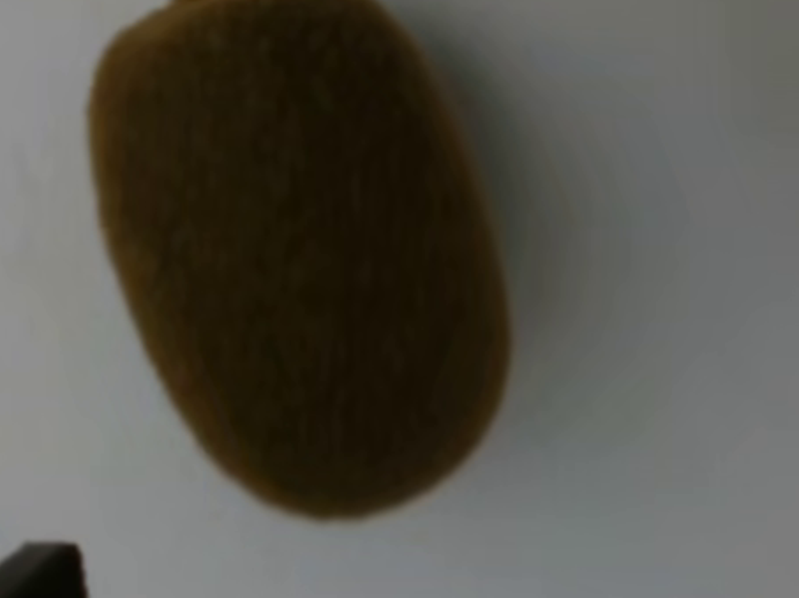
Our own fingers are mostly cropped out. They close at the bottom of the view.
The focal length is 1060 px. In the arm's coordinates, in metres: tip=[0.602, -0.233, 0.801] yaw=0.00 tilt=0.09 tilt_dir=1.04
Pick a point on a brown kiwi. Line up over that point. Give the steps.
Brown kiwi: at (300, 242)
Spot straight below the gripper: (447, 470)
Offset right in the picture ≈ -0.019 m
Offset up in the picture ≈ 0.033 m
Picture right, in the arm's axes = (cos(yaw), sin(yaw)) = (cos(0.00), sin(0.00)) = (1.000, 0.000)
Picture up, in the arm's axes = (-sin(yaw), cos(yaw)) = (0.000, 1.000)
Move = offset right × picture right + offset up × picture up = -0.019 × (1.000, 0.000) + 0.033 × (0.000, 1.000) = (-0.019, 0.033) m
Target = tip + move = (0.602, -0.233) + (-0.019, 0.033) = (0.583, -0.200) m
Length of the move = √((-0.019)² + 0.033²) = 0.038 m
Lined up already (within 0.02 m)? 0.038 ≥ 0.02, so no
